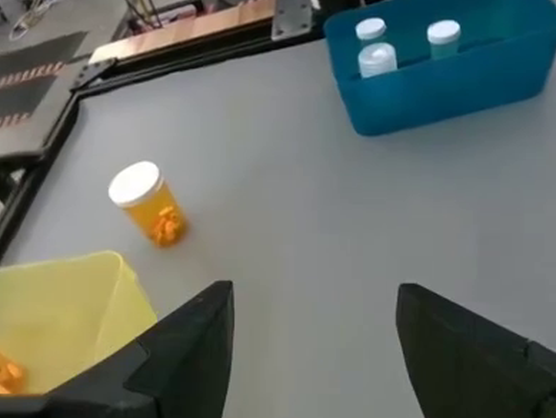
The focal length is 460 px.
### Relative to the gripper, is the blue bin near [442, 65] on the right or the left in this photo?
Right.

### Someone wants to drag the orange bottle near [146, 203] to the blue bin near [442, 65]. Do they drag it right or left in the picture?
Right.

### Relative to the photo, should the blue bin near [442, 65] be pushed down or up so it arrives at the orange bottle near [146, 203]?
Down.

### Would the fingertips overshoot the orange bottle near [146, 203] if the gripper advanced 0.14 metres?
No.

